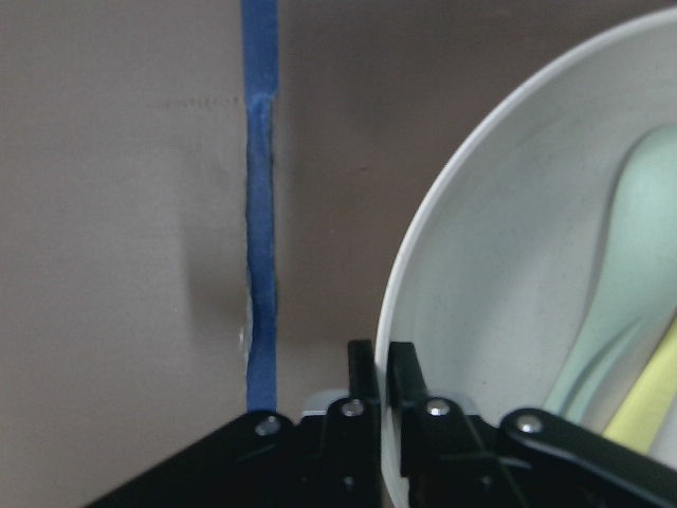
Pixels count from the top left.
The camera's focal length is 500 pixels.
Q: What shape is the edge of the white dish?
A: The visible edge is a smooth, rounded curve.
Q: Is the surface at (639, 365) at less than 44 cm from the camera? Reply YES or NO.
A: YES
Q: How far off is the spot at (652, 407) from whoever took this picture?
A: approx. 18.2 cm
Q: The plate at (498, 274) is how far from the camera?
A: approx. 17.1 cm
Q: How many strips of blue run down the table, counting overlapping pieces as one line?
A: One
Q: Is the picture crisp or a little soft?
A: A little soft
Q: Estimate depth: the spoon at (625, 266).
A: approx. 16.9 cm
